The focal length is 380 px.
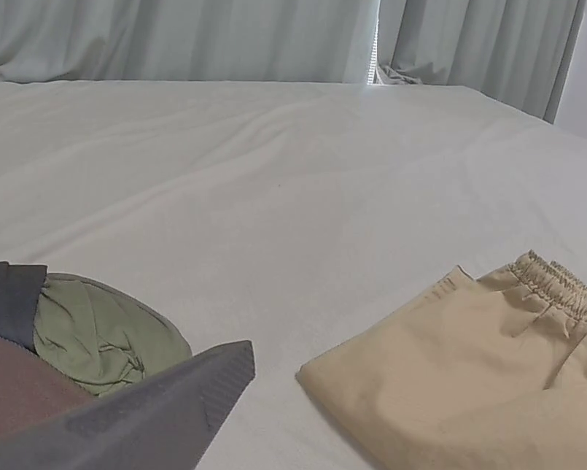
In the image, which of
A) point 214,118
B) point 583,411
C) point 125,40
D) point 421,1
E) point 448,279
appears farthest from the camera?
point 421,1

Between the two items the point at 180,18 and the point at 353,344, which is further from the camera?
the point at 180,18

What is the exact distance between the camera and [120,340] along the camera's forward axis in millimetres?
301

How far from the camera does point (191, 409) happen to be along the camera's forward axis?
0.086 meters

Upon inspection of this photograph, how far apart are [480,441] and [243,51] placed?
1214 millimetres

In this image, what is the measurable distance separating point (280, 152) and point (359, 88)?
27.01 inches

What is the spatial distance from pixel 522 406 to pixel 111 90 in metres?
1.073

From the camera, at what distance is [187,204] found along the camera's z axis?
527 millimetres

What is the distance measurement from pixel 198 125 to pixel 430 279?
575 millimetres

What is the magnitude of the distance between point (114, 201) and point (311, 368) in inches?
14.10

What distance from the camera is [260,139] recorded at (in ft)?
2.436

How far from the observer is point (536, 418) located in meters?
0.223

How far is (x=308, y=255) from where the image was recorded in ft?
1.500

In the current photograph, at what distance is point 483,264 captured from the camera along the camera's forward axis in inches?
17.36

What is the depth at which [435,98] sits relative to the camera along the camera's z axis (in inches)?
49.35

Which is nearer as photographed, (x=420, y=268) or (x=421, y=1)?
(x=420, y=268)

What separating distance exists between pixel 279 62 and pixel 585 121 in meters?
1.772

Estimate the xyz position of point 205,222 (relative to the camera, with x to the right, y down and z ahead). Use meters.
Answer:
(-0.112, -0.014, 0.499)

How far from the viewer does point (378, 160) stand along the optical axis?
0.704m

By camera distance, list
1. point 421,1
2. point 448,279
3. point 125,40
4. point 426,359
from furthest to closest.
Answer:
point 421,1, point 125,40, point 448,279, point 426,359

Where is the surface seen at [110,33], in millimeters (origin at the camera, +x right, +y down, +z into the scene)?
(-547, -521, 973)

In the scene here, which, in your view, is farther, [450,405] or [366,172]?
[366,172]

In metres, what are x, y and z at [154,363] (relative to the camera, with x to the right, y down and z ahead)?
(-0.108, 0.099, 0.298)
